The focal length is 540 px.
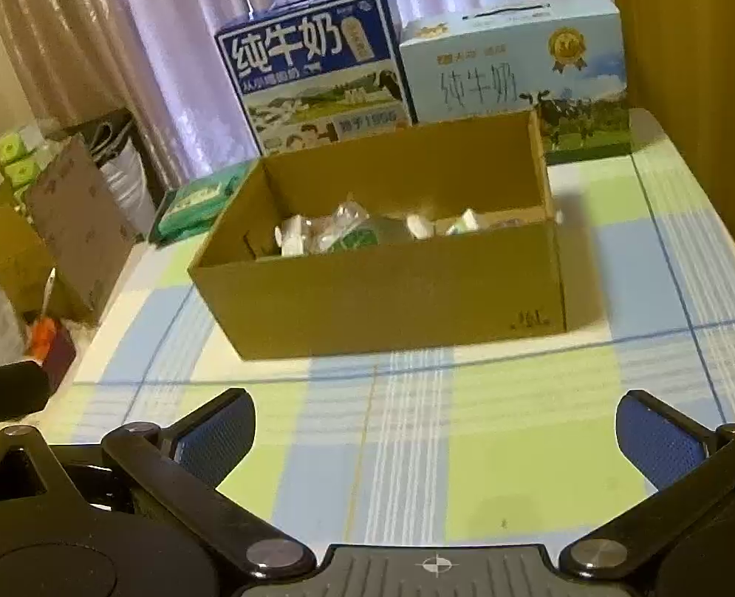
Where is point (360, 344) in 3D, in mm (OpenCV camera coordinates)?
(-7, 44, 528)

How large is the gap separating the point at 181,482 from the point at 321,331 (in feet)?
1.468

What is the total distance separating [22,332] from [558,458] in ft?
4.219

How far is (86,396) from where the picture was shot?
2.010ft

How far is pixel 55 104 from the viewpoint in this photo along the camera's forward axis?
1.770 metres

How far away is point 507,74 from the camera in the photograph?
60.7 centimetres

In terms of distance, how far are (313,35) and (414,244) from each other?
34.4cm

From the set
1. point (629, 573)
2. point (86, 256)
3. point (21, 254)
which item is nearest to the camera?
point (629, 573)

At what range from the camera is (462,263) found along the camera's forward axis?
436mm

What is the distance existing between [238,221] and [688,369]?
46.9 centimetres

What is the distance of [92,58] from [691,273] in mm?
1886

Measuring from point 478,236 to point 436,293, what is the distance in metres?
0.071

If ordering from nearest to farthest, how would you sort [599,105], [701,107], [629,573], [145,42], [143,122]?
[629,573] → [599,105] → [701,107] → [145,42] → [143,122]

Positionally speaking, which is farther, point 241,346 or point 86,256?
point 86,256

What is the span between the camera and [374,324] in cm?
50.4

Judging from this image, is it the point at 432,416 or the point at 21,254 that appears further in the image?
the point at 21,254

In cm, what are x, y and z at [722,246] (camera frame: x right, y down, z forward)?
(36.2, -4.9, 48.3)

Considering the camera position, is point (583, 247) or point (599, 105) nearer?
point (583, 247)

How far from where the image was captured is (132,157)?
1.626 m

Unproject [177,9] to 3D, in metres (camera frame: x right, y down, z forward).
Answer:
(-0.613, -0.871, 1.472)

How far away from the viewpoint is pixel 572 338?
471 mm

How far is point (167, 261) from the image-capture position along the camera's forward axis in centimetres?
78.7

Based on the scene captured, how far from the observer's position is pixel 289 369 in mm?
552
